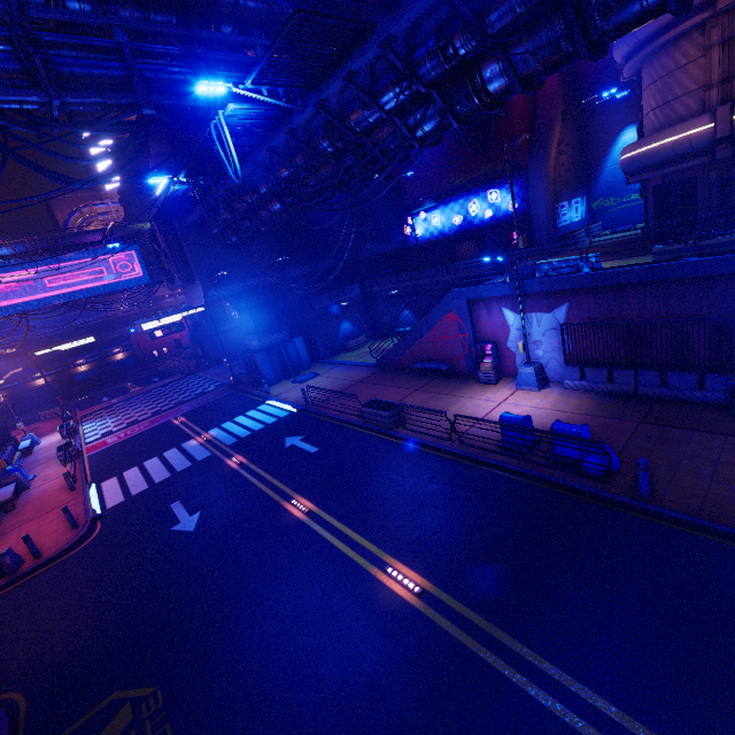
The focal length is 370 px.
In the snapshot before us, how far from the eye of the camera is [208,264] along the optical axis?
24.5 metres

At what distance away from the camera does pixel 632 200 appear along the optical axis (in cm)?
2719

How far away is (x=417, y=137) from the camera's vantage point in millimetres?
11891

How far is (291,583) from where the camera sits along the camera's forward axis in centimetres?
977

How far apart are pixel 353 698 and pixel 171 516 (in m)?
10.8

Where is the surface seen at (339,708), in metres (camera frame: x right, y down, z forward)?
(-0.52, 6.26, 6.75)

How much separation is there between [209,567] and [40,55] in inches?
629

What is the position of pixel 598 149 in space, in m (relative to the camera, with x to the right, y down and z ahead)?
(17.32, -16.29, 27.50)

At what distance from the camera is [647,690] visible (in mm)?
5855

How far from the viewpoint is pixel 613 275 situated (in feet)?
42.5

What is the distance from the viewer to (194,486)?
16.4 m

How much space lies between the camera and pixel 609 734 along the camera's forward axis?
550 cm

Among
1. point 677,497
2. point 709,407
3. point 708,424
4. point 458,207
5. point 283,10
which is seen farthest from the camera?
point 458,207

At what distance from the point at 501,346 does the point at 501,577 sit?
38.0 feet

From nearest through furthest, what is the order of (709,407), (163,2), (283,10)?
(709,407) → (163,2) → (283,10)

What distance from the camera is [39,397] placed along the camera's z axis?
164 feet

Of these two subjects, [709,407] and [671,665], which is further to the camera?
[709,407]

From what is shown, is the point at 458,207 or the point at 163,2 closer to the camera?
the point at 163,2

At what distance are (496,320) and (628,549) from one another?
36.7 ft

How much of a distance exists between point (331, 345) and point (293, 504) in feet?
64.3

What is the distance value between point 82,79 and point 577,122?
30.5m

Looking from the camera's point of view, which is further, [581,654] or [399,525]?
[399,525]

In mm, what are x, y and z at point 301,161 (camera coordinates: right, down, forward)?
(-2597, -8107, 14453)
